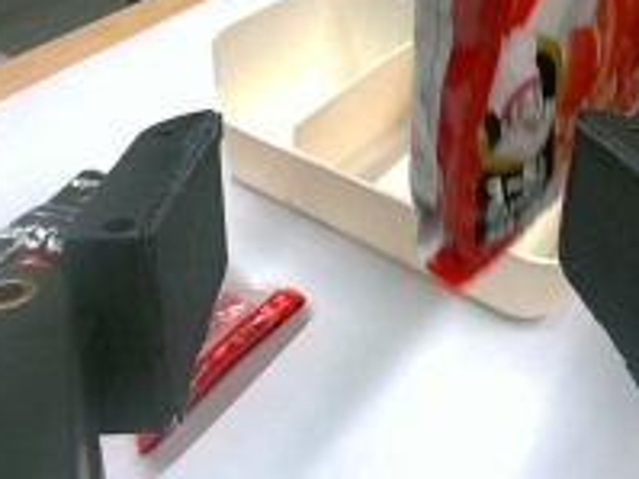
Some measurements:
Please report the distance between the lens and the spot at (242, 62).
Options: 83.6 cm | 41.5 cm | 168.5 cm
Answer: 41.5 cm
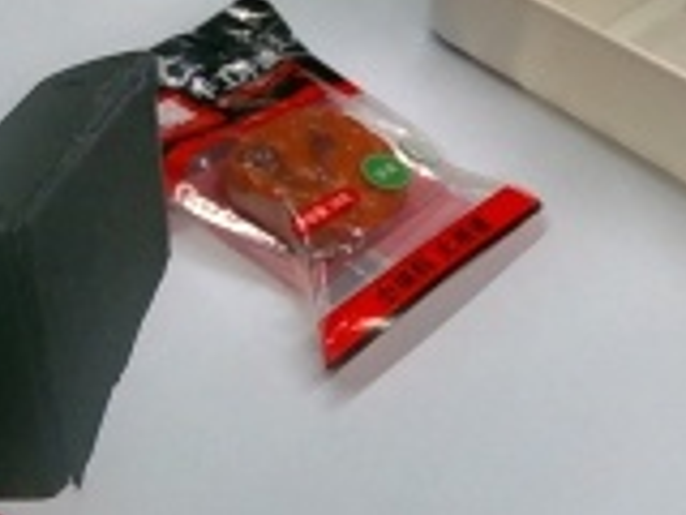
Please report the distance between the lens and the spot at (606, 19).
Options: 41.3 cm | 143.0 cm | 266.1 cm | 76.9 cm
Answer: 41.3 cm
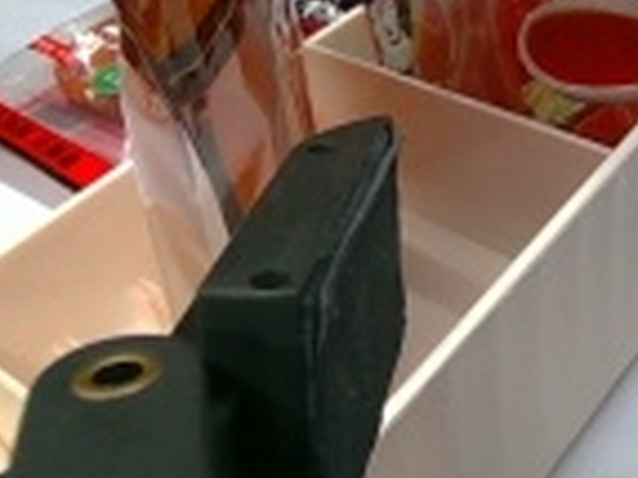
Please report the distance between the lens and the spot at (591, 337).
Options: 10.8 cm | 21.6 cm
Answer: 21.6 cm
